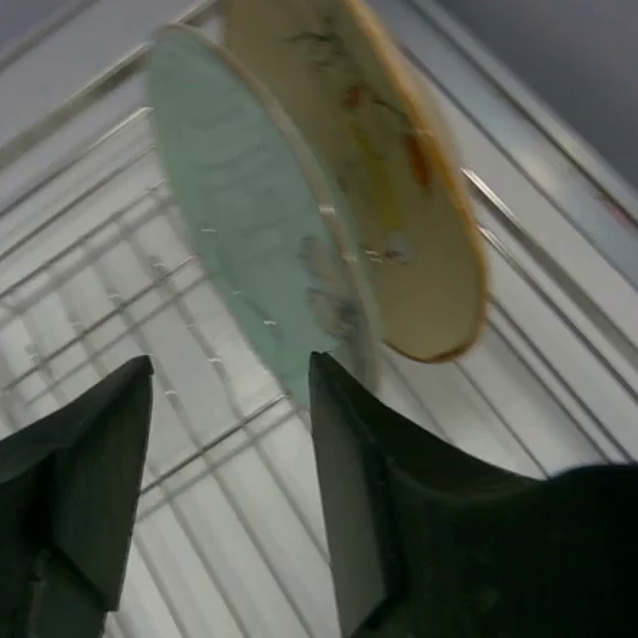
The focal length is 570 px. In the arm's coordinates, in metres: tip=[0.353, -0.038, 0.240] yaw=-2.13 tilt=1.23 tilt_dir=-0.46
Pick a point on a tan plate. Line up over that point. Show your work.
Tan plate: pixel (363, 175)
Where the gripper would land: (337, 442)
Gap right in the picture ≈ 0.034 m
Gap up in the picture ≈ 0.105 m
Picture right, in the arm's axes = (cos(yaw), sin(yaw)) = (cos(-2.13), sin(-2.13)) = (-0.531, -0.848)
Picture up, in the arm's axes = (-sin(yaw), cos(yaw)) = (0.848, -0.531)
Move = gap right · picture right + gap up · picture up = 0.034 · (-0.531, -0.848) + 0.105 · (0.848, -0.531) = (0.071, -0.085) m
Target = tip + move = (0.353, -0.038) + (0.071, -0.085) = (0.424, -0.123) m
Distance to move = √(0.071² + (-0.085)²) = 0.111 m
Lined up before moving (within 0.02 m)? 0.111 ≥ 0.02, so no
